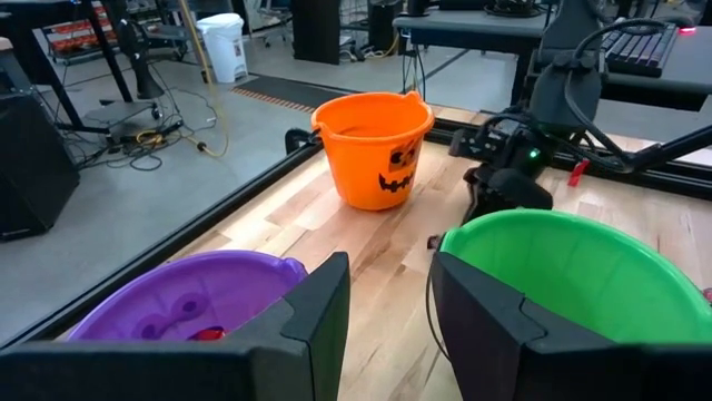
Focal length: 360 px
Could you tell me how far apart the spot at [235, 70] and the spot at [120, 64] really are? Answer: The distance is about 1.06m.
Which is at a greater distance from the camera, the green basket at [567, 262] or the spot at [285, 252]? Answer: The spot at [285, 252] is further.
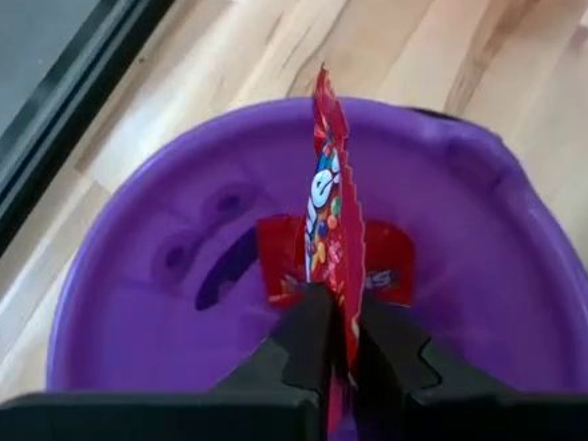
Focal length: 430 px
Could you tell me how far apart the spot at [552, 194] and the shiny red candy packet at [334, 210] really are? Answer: The distance is about 0.20m.
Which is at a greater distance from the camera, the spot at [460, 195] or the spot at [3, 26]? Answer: The spot at [3, 26] is further.
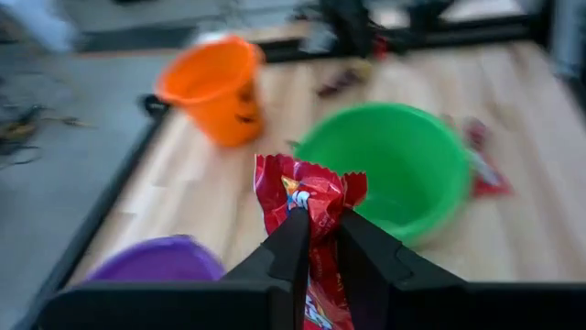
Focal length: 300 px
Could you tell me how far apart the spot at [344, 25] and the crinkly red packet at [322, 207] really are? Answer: The distance is about 0.58m.
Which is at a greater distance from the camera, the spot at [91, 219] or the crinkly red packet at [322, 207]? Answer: The spot at [91, 219] is further.
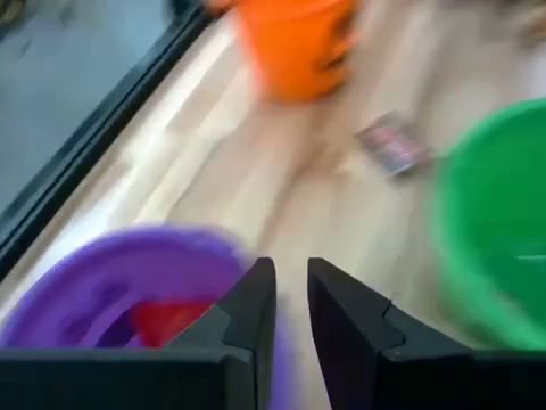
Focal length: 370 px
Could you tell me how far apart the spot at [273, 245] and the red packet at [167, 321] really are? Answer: The distance is about 0.12m.
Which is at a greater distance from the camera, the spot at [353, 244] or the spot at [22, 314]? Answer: The spot at [353, 244] is further.
